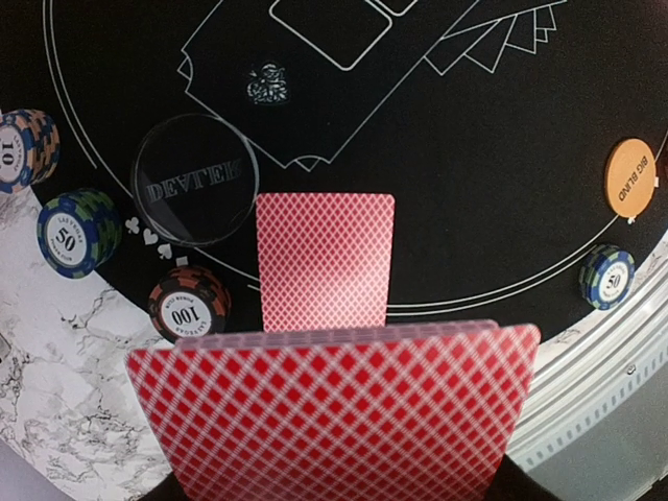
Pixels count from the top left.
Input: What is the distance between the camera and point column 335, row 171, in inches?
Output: 6.0
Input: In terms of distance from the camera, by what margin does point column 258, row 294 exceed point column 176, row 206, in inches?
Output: 1.0
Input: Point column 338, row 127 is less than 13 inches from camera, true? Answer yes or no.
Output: yes
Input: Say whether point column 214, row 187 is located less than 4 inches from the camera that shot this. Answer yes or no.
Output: no
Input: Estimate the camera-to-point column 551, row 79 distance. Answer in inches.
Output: 5.6
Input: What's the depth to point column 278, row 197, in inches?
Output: 6.1
